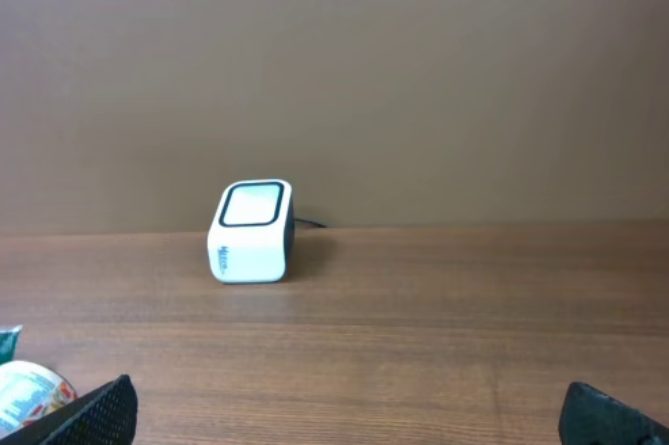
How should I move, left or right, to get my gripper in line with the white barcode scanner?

left

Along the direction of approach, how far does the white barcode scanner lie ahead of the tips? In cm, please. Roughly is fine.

around 39 centimeters

